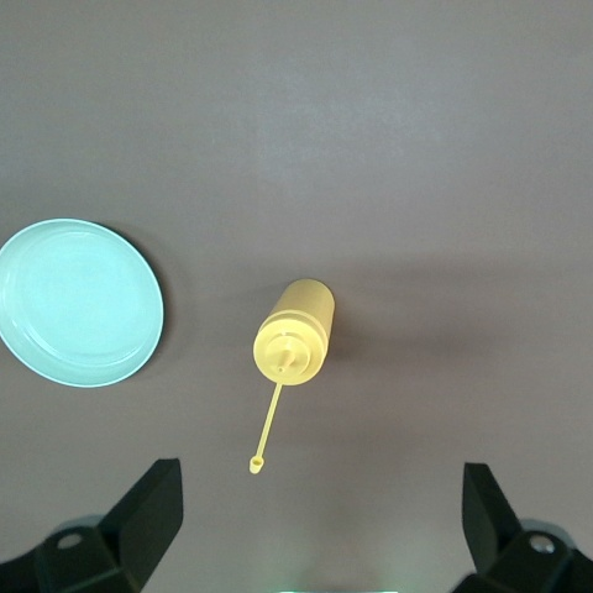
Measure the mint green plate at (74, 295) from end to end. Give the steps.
Real size ≈ 19.9 cm
Endpoints: (11, 238), (140, 367)
Apparent size = √((140 - 11)² + (367 - 238)²) = 182 px
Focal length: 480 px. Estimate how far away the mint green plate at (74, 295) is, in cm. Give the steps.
Depth = focal length × real size / apparent size = 480 × 19.9 / 182 = 52.5 cm
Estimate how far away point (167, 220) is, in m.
0.545
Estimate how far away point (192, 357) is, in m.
0.584
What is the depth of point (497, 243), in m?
0.551
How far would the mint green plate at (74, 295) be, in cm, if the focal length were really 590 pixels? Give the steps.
Depth = focal length × real size / apparent size = 590 × 19.9 / 182 = 64.5 cm
